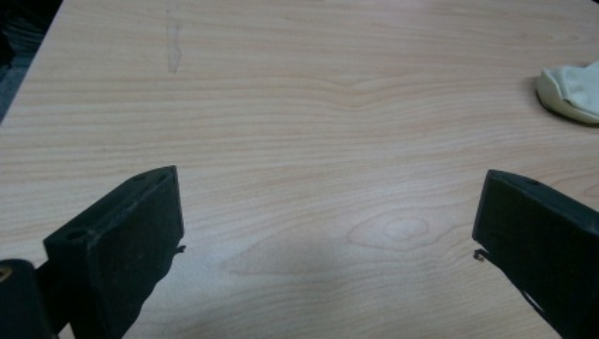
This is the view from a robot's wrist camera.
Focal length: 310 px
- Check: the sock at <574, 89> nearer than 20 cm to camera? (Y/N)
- N
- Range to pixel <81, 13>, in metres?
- 0.24 m
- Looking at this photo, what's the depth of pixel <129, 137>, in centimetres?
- 16 cm
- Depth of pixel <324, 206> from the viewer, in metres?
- 0.15 m
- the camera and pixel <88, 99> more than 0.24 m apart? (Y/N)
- N
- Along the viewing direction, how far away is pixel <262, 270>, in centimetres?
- 12 cm
